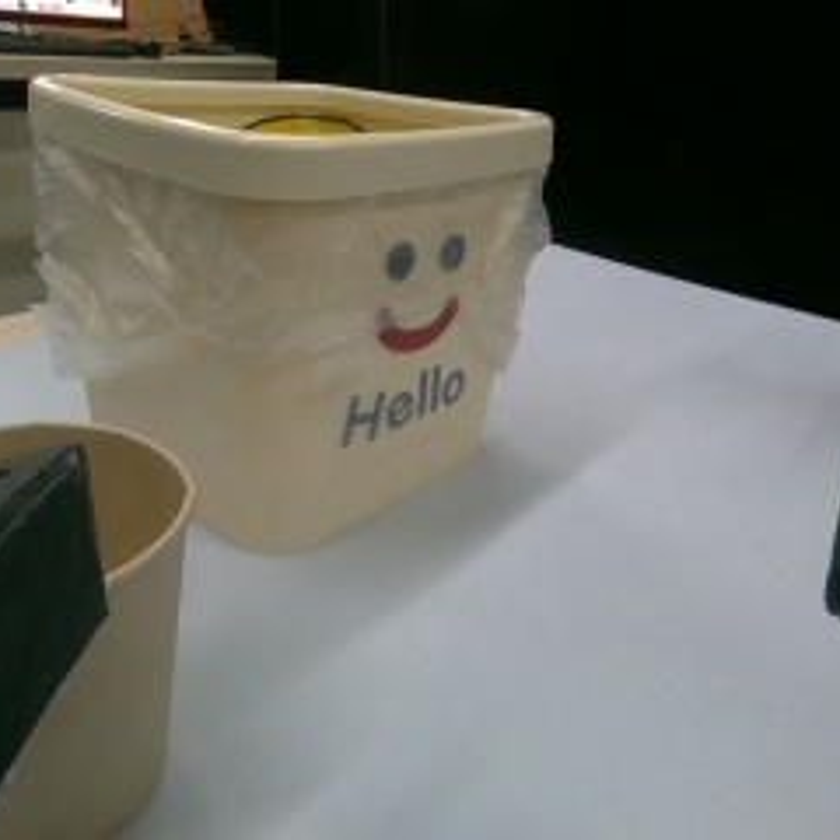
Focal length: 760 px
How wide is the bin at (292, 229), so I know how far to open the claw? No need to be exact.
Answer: 19 centimetres
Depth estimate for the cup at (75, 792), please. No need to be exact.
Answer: 16 centimetres
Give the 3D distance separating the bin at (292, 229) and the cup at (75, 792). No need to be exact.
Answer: 15 centimetres
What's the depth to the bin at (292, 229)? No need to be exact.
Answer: 22 centimetres
